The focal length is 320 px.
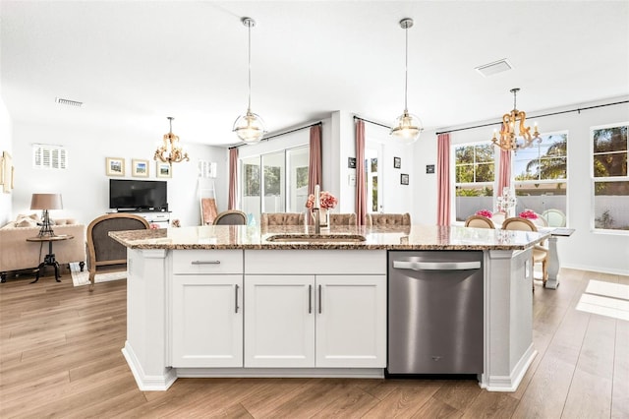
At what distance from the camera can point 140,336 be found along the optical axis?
2031 mm

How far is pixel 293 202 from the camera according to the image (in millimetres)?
7180

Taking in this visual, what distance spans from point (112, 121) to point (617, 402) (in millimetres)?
7779

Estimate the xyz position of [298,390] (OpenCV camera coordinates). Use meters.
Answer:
(-0.10, 1.09, 1.91)

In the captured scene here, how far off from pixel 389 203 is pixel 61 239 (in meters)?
5.69

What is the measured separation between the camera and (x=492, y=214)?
5289 mm

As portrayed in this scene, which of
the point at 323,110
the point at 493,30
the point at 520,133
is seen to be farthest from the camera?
the point at 323,110

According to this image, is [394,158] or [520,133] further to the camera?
[394,158]

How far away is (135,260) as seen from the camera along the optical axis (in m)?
2.11

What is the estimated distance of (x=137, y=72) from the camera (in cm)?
390

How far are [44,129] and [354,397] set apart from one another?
8146 mm

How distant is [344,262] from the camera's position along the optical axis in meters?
1.93

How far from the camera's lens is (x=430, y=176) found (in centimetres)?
699

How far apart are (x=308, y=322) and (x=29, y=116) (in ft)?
23.0

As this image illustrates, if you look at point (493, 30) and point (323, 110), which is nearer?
point (493, 30)

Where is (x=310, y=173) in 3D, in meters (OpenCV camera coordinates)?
(-0.09, -0.70, 6.20)

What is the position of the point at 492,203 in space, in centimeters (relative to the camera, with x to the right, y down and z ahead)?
(348, -12, 618)

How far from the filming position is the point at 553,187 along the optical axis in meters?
5.51

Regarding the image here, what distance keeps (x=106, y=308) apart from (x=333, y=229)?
2.59 m

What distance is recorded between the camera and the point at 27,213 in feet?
20.8

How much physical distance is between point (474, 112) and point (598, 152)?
1970mm

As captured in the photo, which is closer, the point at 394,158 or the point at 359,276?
the point at 359,276

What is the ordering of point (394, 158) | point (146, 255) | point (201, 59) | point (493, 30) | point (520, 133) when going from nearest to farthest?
1. point (146, 255)
2. point (493, 30)
3. point (201, 59)
4. point (520, 133)
5. point (394, 158)
